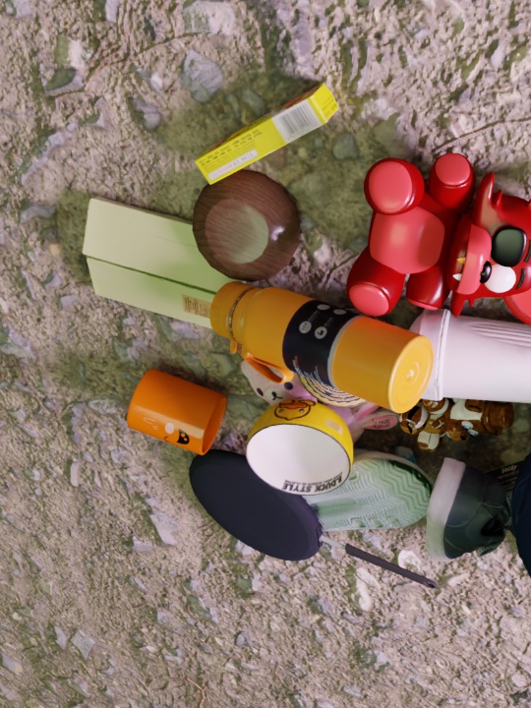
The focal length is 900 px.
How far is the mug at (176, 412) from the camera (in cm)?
110.6
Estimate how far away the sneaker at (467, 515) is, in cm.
100.4
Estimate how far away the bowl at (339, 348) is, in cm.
95.4
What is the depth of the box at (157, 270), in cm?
99.5
